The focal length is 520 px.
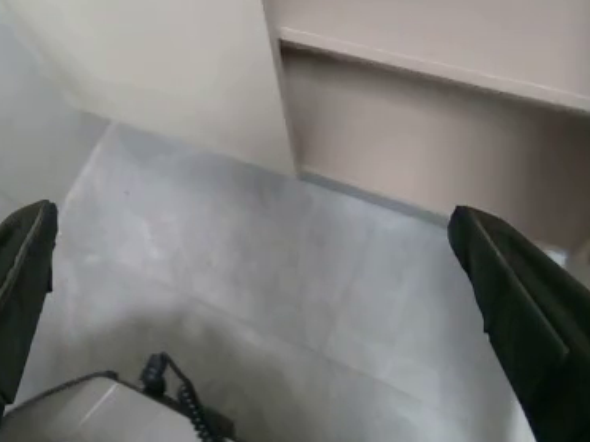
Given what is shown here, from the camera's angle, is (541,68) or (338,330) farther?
(338,330)

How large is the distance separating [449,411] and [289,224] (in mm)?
365

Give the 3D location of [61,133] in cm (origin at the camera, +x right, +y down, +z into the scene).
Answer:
(-39.4, -14.8, 84.1)

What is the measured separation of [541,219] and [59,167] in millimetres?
751

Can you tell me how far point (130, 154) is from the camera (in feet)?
3.15

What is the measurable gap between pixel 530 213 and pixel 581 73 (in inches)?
11.52

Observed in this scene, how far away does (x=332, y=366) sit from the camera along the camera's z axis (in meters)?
0.80

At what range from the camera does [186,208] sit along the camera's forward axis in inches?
36.54

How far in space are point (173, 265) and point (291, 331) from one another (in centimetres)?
23.7

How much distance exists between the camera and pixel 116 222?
0.94 meters

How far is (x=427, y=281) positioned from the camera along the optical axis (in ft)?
2.68

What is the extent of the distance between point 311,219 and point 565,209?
35.3 centimetres

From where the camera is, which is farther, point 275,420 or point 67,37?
point 275,420

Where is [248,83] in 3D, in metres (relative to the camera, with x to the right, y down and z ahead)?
(-0.044, -0.127, 0.484)

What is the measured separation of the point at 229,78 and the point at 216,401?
0.53 meters

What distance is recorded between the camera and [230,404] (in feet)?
2.62

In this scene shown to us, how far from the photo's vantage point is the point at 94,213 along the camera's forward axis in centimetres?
94.7

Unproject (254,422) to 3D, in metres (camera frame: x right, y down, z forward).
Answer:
(-0.062, 0.306, 0.786)

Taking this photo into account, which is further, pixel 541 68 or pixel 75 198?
pixel 75 198

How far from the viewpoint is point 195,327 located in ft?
2.81

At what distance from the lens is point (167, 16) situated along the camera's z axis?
0.44 metres
